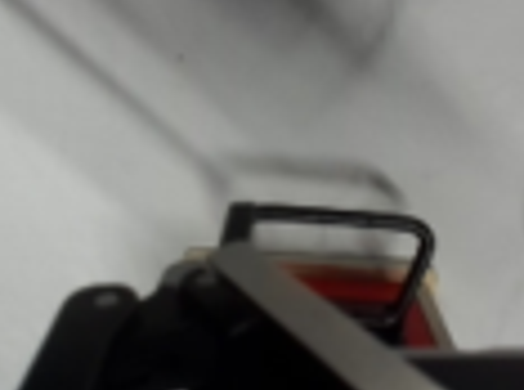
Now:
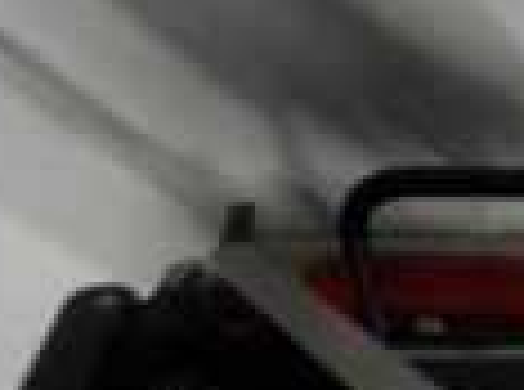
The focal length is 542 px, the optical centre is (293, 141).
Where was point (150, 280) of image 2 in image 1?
[115, 270]
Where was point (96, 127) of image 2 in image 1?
[94, 170]
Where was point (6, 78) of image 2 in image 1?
[45, 138]
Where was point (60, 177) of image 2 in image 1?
[67, 199]
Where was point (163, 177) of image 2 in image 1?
[131, 203]
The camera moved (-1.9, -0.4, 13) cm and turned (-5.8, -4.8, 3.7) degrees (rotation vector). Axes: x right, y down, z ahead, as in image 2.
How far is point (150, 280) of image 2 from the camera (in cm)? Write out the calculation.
In image 1: (115, 270)
Lens distortion: small
Corrected for the turn = (115, 270) rotated by (5.8, 4.8, -3.7) degrees = (173, 220)
Parallax in y = 220 - 280 = -60 px
Pixels from centre = 220 - 141 = 79 px
Depth = (focal length · move down - pixels from centre · move ahead) / parallax = (542 · (-0.4) - 79 · 13) / (-60) = (-216.8 - 1027) / (-60) = -1243.8 / (-60) = 20.7 cm
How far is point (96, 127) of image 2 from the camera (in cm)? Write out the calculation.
In image 1: (94, 170)
Lens distortion: small
Corrected for the turn = (94, 170) rotated by (5.8, 4.8, -3.7) degrees = (145, 126)
Parallax in x = 145 - 96 = 49 px
Pixels from centre = 145 - 293 = -148 px
Depth = (focal length · move right - pixels from centre · move ahead) / parallax = (542 · (-1.9) - (-148) · 13) / 49 = (-1029.8 - (-1924)) / 49 = 894.2 / 49 = 18.2 cm
